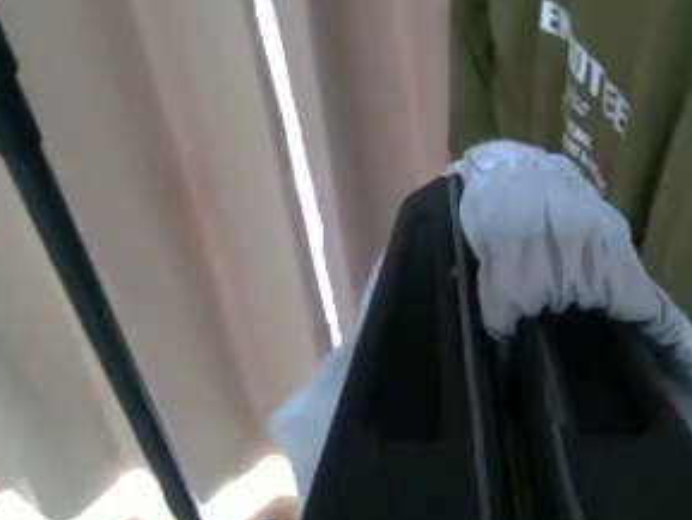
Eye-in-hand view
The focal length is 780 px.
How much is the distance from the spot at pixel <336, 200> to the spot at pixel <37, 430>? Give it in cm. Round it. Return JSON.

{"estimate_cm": 49}

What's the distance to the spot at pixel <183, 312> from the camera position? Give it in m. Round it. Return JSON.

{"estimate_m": 0.83}

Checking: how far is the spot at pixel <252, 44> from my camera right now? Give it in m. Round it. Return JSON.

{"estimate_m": 0.61}

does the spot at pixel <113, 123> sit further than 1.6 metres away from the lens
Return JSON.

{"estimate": false}

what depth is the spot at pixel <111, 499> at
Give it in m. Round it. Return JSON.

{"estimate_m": 1.05}

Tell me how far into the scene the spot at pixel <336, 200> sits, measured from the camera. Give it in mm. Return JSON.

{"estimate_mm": 709}

